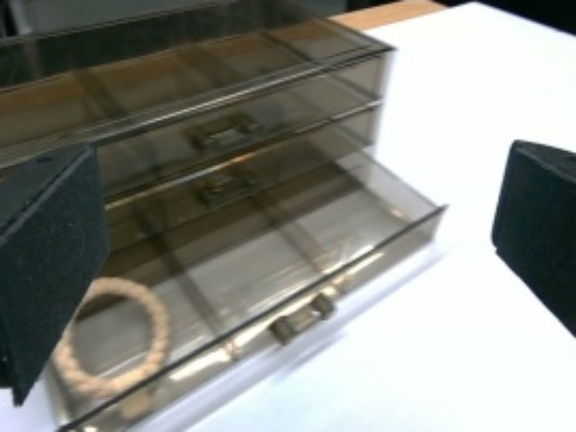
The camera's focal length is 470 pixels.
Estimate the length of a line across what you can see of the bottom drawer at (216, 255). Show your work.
Real span ≈ 9.4 cm
Edge pixels: (176, 180), (265, 347)
Span in the image = √((265 - 176)² + (347 - 180)²) = 189 px
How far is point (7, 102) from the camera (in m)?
0.277
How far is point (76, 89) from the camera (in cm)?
29.8
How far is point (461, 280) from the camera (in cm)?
27.5
